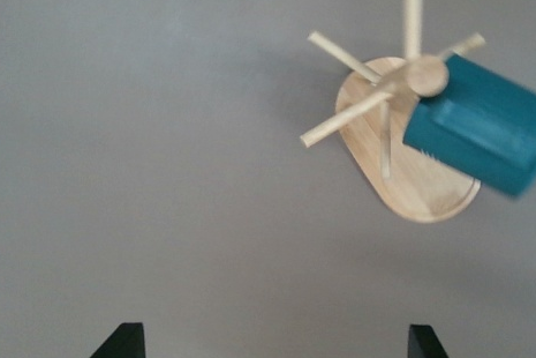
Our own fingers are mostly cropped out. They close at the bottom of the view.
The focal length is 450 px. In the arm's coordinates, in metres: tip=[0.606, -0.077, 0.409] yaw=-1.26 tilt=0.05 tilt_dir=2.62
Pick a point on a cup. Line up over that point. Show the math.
Cup: pixel (485, 127)
Going straight down, the gripper lands at: (309, 190)
Error right in the picture ≈ 0.126 m
Error up in the picture ≈ 0.078 m
Picture right, in the arm's axes = (cos(yaw), sin(yaw)) = (cos(-1.26), sin(-1.26)) = (0.306, -0.952)
Picture up, in the arm's axes = (-sin(yaw), cos(yaw)) = (0.952, 0.306)
Move = error right × picture right + error up × picture up = 0.126 × (0.306, -0.952) + 0.078 × (0.952, 0.306) = (0.113, -0.096) m
Goal = tip + move = (0.606, -0.077) + (0.113, -0.096) = (0.719, -0.173) m
Length of the move = √(0.113² + (-0.096)²) = 0.148 m
Lined up already (within 0.02 m)? 0.148 ≥ 0.02, so no
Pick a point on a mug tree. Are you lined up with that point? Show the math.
Mug tree: pixel (421, 183)
Going straight down, the gripper lands at: (309, 190)
Error right in the picture ≈ 0.140 m
Error up in the picture ≈ 0.008 m
Picture right, in the arm's axes = (cos(yaw), sin(yaw)) = (cos(-1.26), sin(-1.26)) = (0.306, -0.952)
Picture up, in the arm's axes = (-sin(yaw), cos(yaw)) = (0.952, 0.306)
Move = error right × picture right + error up × picture up = 0.140 × (0.306, -0.952) + 0.008 × (0.952, 0.306) = (0.050, -0.131) m
Goal = tip + move = (0.606, -0.077) + (0.050, -0.131) = (0.656, -0.208) m
Length of the move = √(0.050² + (-0.131)²) = 0.140 m
Lined up (within 0.02 m)? 0.140 ≥ 0.02, so no
